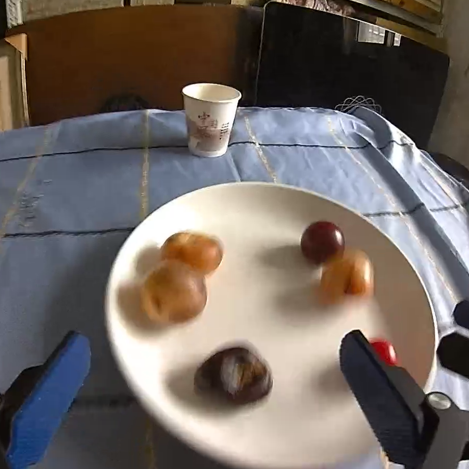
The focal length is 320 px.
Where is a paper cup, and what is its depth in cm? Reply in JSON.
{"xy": [210, 121], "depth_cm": 37.0}
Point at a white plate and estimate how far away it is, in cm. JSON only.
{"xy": [167, 425], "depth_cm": 15.0}
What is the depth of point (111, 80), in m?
1.019
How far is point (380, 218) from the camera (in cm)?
35.4
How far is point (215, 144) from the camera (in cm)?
40.0
